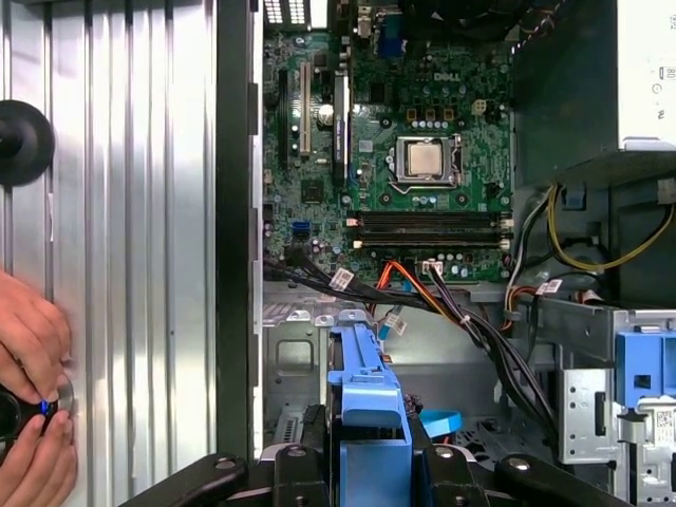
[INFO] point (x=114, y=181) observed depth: 417 millimeters
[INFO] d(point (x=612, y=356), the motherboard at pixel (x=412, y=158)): 234 millimeters
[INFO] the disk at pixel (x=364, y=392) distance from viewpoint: 128 millimeters
